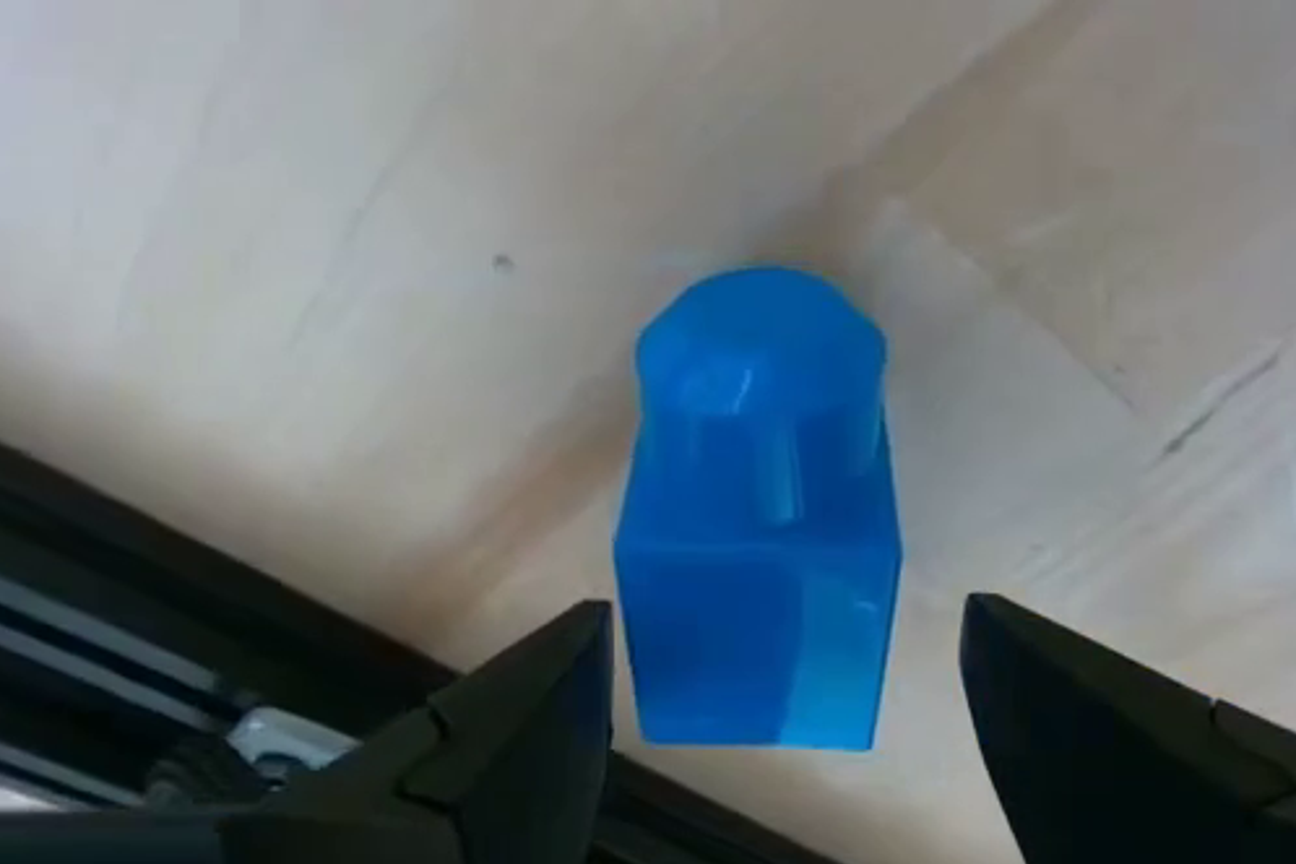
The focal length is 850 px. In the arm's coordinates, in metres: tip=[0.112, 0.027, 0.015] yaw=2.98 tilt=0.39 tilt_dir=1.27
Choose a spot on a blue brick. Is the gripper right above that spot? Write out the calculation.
Blue brick: pixel (758, 563)
Where the gripper would land: (781, 623)
Error right in the image ≈ -0.004 m
Error up in the image ≈ 0.018 m
Image right, in the arm's axes = (cos(yaw), sin(yaw)) = (cos(2.98), sin(2.98)) = (-0.987, 0.161)
Image up, in the arm's axes = (-sin(yaw), cos(yaw)) = (-0.161, -0.987)
Move = error right × image right + error up × image up = -0.004 × (-0.987, 0.161) + 0.018 × (-0.161, -0.987) = (0.001, -0.018) m
Target = tip + move = (0.112, 0.027) + (0.001, -0.018) = (0.113, 0.009) m
Distance to move = √(0.001² + (-0.018)²) = 0.018 m
Lined up (within 0.02 m)? 0.018 < 0.02, so yes
